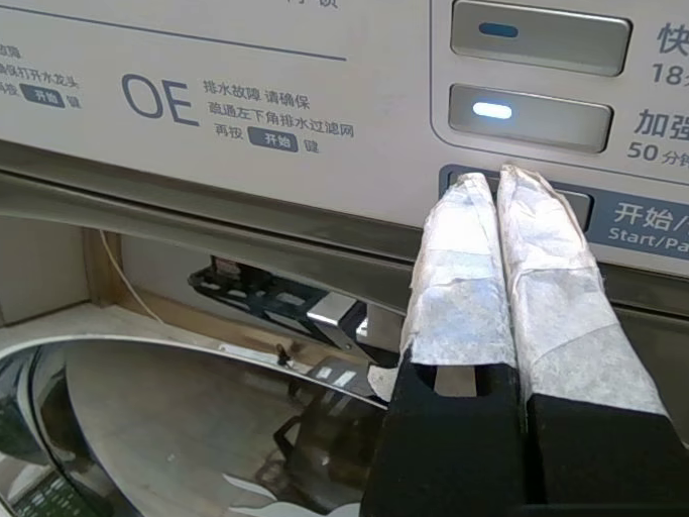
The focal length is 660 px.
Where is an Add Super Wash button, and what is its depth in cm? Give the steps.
Pixel: (530, 116)
Endpoints: (448, 107), (608, 131)
Span in the image = sqrt((608 - 448)^2 + (131 - 107)^2) = 162 px
True span ≈ 3.1 cm
Distance from the camera = focal length * true span / span in the image = 660 * 3.1 / 162 = 12.6 cm
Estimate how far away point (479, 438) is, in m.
0.076
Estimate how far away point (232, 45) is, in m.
0.128
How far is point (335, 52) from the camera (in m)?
0.125
